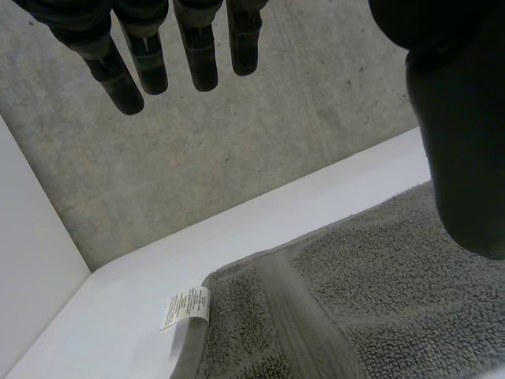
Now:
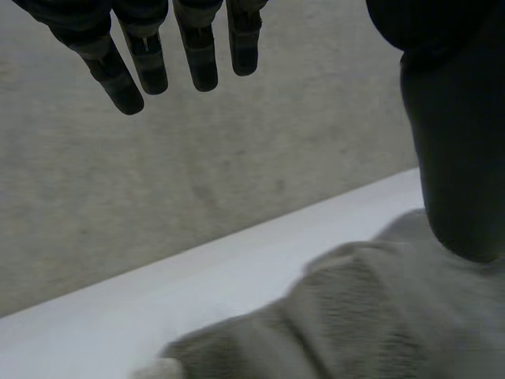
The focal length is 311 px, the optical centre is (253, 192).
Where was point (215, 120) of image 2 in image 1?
[335, 37]
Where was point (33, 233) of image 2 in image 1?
[189, 162]
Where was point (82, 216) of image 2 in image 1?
[224, 145]
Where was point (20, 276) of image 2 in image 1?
[184, 199]
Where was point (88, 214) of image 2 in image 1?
[229, 143]
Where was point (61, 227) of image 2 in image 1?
[209, 156]
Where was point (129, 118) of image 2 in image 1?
hidden
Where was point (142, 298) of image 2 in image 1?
[297, 205]
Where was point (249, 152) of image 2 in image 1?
[371, 68]
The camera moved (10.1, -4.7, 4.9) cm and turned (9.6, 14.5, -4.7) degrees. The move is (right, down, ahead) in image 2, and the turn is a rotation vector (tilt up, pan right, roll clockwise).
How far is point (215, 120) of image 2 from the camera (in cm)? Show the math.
Same point in image 1: (335, 37)
Lens distortion: small
Without the rotation = (335, 37) rotated by (-9.6, -14.5, 4.7) degrees = (261, 105)
Disparity in x = 261 - 215 = 46 px
Pixels from centre = 261 - 253 = 8 px
Depth = (focal length * move right - pixels from centre * move ahead) / disparity = (311 * 10.1 - 8 * 4.9) / 46 = (3141.1 - 39.2) / 46 = 3101.9 / 46 = 67.4 cm
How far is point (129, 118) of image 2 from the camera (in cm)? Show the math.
Same point in image 1: hidden, so can't triangulate
Depth by eye ≈ 60.1 cm
